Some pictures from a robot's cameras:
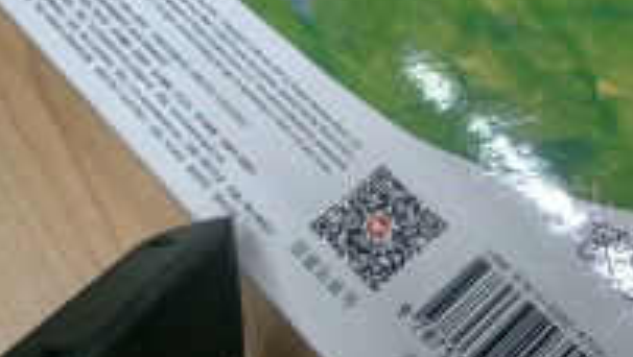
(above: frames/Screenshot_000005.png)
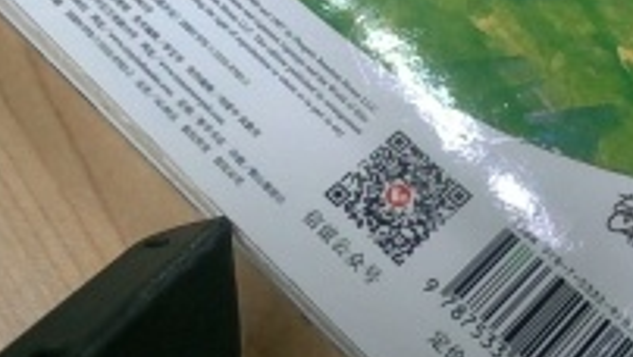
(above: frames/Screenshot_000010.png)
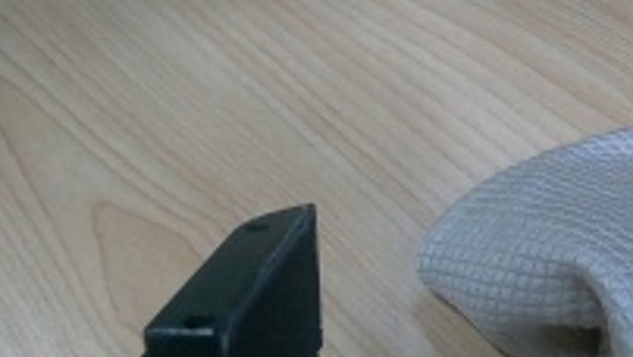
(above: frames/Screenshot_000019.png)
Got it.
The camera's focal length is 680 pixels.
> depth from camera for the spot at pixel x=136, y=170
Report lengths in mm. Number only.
187
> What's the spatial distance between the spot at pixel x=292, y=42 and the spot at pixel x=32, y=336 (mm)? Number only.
105
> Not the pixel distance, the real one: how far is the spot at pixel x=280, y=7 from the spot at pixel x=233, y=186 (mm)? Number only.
68
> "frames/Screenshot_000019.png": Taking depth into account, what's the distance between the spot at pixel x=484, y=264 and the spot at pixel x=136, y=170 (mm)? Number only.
98
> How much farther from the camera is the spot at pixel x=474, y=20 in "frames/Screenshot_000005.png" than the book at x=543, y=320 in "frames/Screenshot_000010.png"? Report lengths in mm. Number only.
35
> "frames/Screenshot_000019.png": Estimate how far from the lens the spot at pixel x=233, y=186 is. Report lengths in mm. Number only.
181
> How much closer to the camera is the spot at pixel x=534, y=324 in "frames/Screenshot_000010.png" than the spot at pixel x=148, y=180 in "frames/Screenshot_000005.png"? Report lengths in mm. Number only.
44
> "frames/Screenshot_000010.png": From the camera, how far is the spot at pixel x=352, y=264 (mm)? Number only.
88
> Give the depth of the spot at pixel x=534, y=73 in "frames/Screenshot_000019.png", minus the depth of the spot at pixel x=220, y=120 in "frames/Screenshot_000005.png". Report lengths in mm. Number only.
80
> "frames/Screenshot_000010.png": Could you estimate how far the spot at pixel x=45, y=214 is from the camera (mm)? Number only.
119
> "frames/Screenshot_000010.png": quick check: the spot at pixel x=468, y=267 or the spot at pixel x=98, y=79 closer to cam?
spot at pixel x=468, y=267
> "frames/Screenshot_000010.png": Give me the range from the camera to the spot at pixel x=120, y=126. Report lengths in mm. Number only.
119
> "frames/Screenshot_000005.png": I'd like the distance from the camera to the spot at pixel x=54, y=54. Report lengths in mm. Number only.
131
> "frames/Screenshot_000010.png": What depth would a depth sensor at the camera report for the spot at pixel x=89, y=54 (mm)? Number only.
119
